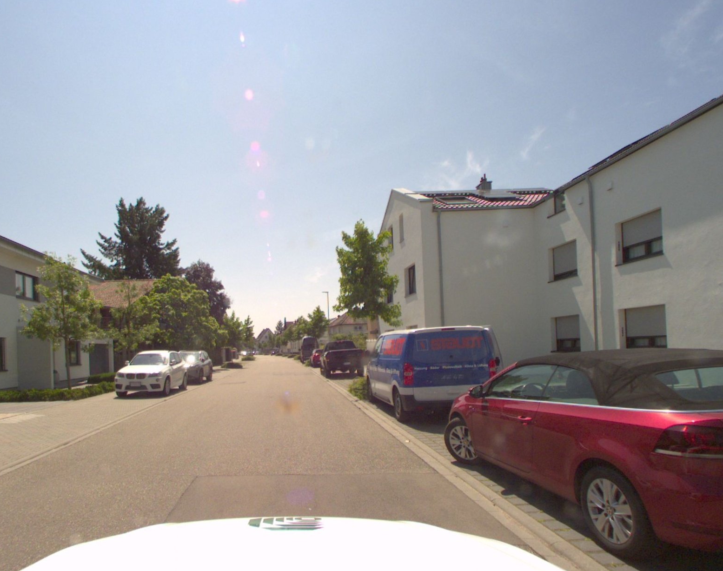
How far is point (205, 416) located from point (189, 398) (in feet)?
16.3

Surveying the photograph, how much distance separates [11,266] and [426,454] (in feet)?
66.8

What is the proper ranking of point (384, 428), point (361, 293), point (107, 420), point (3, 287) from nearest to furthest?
point (384, 428) < point (107, 420) < point (361, 293) < point (3, 287)

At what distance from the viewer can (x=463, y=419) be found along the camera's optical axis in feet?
19.0

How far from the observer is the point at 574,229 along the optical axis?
63.7ft

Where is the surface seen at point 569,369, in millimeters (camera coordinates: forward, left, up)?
(4258, -1750, -743)

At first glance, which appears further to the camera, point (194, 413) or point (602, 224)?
point (602, 224)

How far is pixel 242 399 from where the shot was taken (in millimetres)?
13315

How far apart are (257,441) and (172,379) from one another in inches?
411

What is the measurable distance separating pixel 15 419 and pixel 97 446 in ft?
16.1

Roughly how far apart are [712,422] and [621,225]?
1581cm

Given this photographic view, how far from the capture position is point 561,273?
20.5 metres

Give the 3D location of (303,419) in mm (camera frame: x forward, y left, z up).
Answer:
(9258, 1255, -2811)

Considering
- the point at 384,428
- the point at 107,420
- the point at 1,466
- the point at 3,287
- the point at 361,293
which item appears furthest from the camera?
the point at 3,287

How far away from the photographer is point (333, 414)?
10.1 metres

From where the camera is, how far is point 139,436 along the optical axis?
24.7ft

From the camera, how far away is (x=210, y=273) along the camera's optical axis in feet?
174

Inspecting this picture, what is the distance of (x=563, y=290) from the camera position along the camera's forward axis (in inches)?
785

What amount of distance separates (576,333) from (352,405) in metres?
11.4

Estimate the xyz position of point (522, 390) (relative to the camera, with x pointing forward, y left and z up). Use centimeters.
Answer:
(512, -167, -114)

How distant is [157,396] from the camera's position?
48.9 feet

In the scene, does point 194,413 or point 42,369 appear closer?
point 194,413

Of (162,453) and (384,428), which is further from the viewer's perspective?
(384,428)
